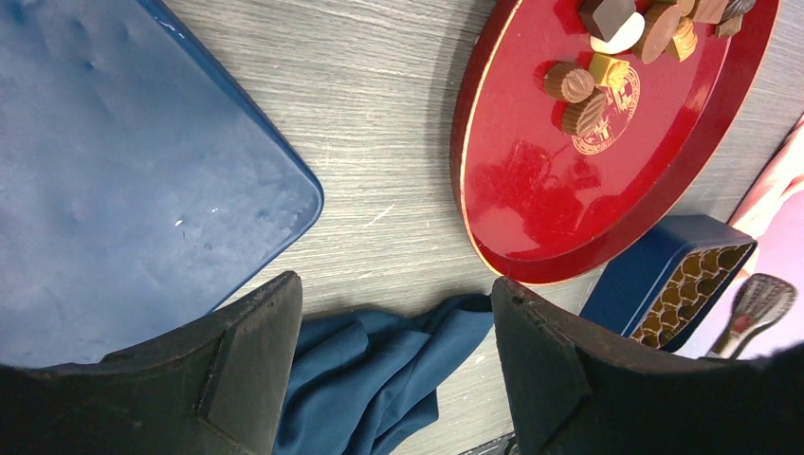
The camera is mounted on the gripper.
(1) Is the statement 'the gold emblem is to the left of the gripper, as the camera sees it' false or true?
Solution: false
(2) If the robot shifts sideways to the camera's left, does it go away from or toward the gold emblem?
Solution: away from
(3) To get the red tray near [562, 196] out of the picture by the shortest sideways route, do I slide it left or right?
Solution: right
